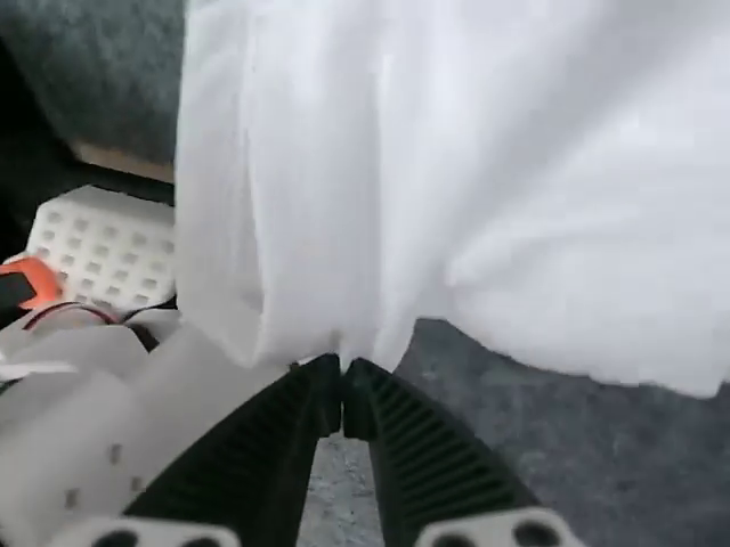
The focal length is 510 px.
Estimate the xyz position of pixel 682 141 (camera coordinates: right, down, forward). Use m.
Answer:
(0.069, -0.030, 0.116)

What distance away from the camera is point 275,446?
0.096 m

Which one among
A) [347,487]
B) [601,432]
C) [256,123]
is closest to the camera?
[256,123]

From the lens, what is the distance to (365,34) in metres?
0.120

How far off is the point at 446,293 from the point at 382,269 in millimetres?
20

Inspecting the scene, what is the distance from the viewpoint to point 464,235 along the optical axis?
0.450ft

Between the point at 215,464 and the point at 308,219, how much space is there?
72 millimetres

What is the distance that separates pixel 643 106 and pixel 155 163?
0.460 feet

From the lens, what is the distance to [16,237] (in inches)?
7.99

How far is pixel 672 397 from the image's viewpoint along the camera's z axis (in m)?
0.152

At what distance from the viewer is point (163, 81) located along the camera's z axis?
0.496ft

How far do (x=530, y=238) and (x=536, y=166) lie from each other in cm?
1.9

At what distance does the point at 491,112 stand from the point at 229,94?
0.068 metres

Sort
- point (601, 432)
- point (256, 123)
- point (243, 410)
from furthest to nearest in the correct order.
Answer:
point (601, 432)
point (256, 123)
point (243, 410)

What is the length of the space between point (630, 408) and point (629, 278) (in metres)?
0.049

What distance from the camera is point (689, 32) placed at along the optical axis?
107mm

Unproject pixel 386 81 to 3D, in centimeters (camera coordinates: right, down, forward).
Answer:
(0.3, -4.7, 12.5)

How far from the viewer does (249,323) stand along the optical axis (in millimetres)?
156

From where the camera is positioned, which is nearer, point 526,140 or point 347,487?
point 526,140

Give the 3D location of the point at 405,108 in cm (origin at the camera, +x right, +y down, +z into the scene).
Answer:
(0.7, -4.1, 12.6)

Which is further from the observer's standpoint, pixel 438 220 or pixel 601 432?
pixel 601 432

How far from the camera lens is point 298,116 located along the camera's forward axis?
0.132 m

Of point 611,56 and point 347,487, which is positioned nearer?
point 611,56
